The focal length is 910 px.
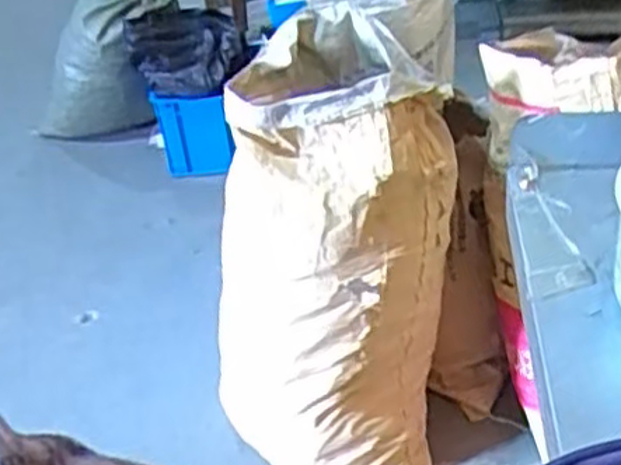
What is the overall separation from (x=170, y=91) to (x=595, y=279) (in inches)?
74.83

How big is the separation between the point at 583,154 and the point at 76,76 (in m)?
2.085

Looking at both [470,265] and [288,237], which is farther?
[470,265]

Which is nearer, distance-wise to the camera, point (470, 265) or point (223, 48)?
point (470, 265)

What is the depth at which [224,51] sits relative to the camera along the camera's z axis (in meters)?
2.259

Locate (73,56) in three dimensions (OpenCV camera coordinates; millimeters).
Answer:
(-604, -453, 2444)

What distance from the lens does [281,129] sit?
1212 mm

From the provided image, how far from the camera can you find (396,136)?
121.6 cm

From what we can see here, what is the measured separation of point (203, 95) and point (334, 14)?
724 millimetres

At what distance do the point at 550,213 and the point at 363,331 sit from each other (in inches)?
29.09

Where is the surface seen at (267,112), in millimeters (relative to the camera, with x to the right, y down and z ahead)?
(-55, -154, 1193)

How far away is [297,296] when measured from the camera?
127.5cm

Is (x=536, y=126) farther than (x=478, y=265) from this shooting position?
No

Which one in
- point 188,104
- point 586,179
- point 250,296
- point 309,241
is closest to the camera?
point 586,179

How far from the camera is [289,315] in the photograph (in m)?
1.291

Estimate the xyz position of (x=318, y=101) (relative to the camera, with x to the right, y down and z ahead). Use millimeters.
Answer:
(12, -172, 1207)

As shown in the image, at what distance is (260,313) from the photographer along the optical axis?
136.2cm

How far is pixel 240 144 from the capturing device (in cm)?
128.7

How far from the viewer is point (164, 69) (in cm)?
221.8

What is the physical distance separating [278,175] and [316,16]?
37.4 centimetres

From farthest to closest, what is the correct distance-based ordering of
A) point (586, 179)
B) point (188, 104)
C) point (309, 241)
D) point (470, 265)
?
point (188, 104), point (470, 265), point (309, 241), point (586, 179)

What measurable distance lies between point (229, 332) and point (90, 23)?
119.2 cm

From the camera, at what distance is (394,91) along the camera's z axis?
1.200 meters
